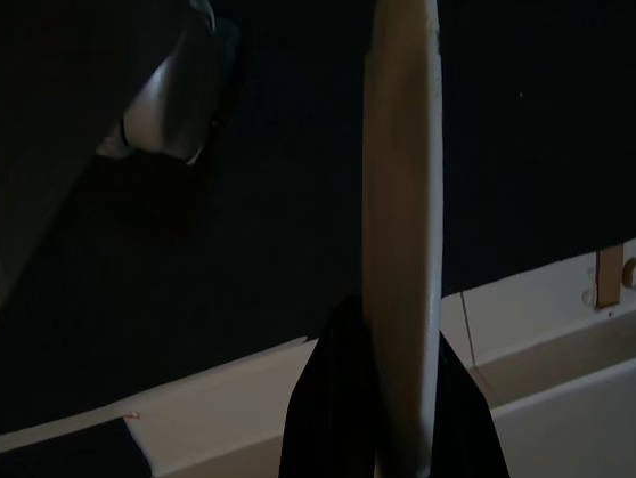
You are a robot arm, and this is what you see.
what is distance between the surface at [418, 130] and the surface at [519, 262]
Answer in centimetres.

66.5

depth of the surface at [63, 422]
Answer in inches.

27.1

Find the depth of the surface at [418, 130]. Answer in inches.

2.6

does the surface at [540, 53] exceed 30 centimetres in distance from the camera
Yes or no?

yes

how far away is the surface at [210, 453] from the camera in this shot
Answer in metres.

0.737

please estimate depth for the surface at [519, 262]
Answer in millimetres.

665

